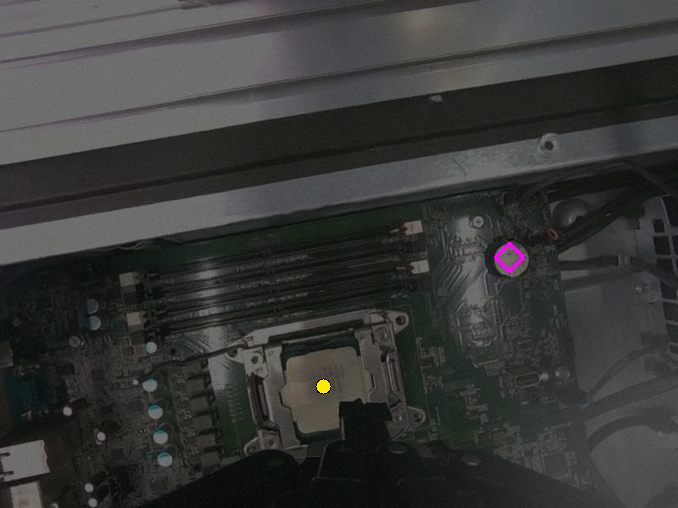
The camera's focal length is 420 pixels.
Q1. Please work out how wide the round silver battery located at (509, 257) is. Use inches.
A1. 1.0 inches

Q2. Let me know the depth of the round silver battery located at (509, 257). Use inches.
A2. 9.2 inches

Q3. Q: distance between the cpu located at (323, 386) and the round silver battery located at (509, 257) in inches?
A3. 4.9 inches

